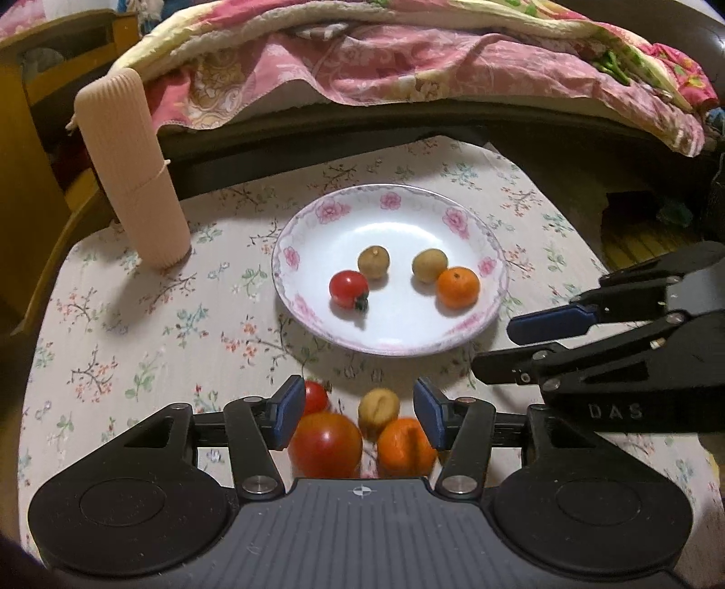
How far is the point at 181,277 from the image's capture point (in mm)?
276

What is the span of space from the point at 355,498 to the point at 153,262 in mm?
295

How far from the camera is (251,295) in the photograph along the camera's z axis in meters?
0.265

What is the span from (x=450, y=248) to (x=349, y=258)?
0.289 feet

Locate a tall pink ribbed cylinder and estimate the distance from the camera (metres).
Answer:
[131, 172], 0.199 metres

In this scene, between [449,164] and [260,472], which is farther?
[449,164]

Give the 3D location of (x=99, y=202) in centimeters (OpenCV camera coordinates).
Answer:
(-68.7, -27.1, 66.3)

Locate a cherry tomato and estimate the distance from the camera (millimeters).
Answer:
(348,289), 233 millimeters

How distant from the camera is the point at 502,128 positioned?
0.394 m

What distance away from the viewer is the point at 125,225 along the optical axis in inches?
9.08

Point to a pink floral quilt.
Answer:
[408, 59]

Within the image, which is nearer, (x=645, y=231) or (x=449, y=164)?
(x=449, y=164)

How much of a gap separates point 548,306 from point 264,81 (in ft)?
1.057

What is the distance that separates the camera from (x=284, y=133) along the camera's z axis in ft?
1.085

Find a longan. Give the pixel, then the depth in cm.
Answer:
[379,407], 19.1 cm

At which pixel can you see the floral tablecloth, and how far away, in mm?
(135, 326), 241 mm

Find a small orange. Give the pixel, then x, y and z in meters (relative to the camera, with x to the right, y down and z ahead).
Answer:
(458, 287), at (0.070, -0.013, 0.233)

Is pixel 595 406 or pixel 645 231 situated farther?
pixel 645 231

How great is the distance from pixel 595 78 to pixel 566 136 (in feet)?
0.409

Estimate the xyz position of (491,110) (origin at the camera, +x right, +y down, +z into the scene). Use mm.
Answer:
(177, -263, 377)

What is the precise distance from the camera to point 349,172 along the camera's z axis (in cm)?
36.1

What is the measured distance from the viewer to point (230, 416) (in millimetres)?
92

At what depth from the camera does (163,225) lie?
25.1 centimetres
